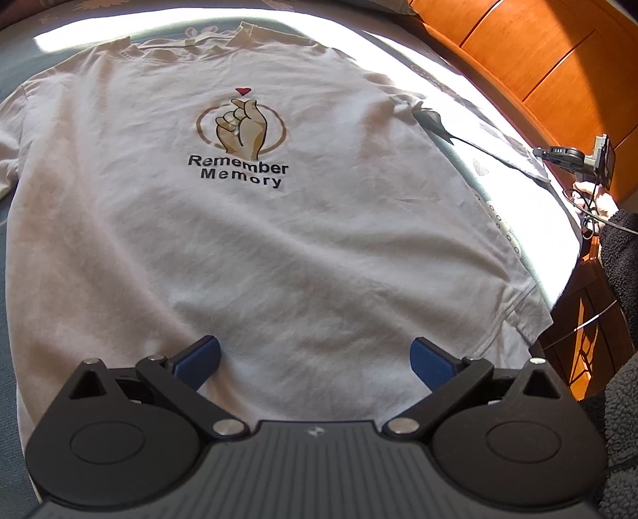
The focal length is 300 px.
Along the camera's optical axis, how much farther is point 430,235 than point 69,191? about 11.2 centimeters
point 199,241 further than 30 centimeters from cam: no
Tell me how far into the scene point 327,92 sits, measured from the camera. about 29.4 centimeters
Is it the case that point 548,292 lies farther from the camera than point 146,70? yes
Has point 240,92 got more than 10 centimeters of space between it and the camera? yes
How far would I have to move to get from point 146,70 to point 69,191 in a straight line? about 19.3 centimeters
